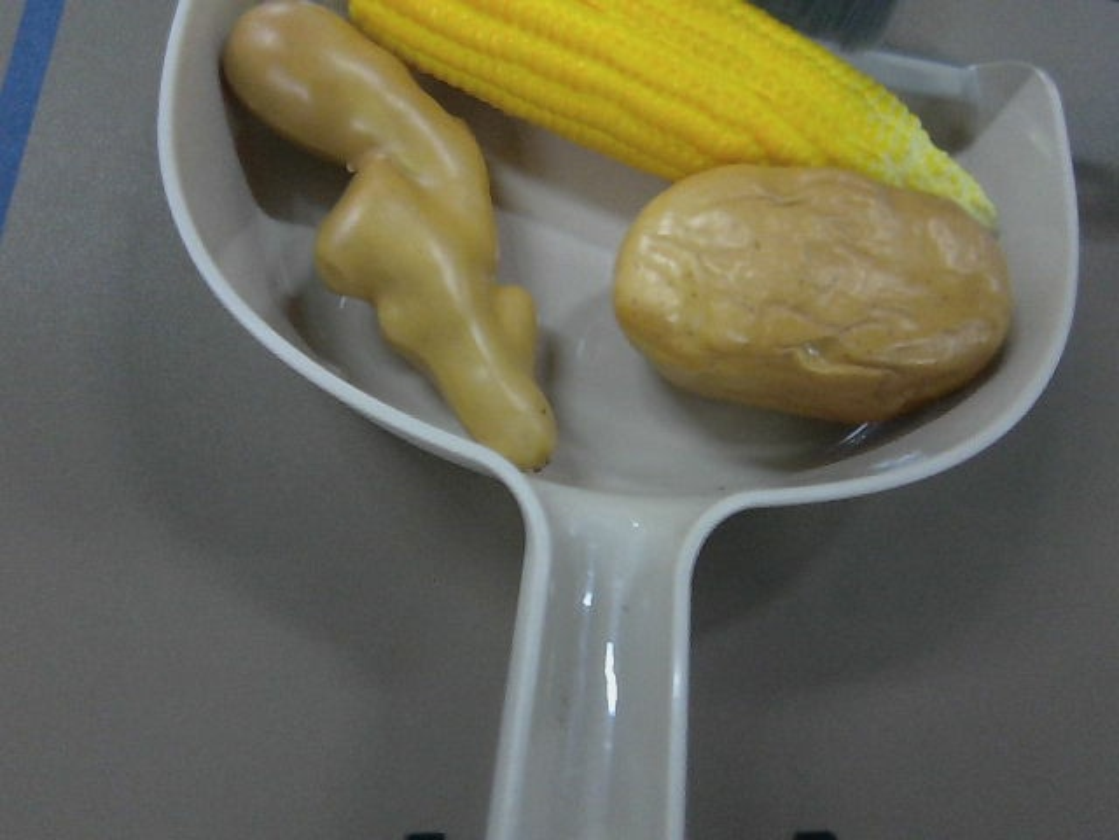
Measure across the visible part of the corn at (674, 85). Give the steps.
Real span ≈ 13.9 cm
Endpoints: (381, 44), (916, 120)
Span in pixels = √((916 − 381)² + (120 − 44)²) = 540 px
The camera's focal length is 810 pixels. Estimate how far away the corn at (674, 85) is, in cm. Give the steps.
Depth = focal length × real span ÷ span in pixels = 810 × 13.9 ÷ 540 = 20.9 cm
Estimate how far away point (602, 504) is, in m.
0.167
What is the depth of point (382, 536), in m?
0.211
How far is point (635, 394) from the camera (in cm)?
22.3
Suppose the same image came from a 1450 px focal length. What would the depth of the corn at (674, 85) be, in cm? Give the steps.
Depth = focal length × real span ÷ span in pixels = 1450 × 13.9 ÷ 540 = 37.3 cm
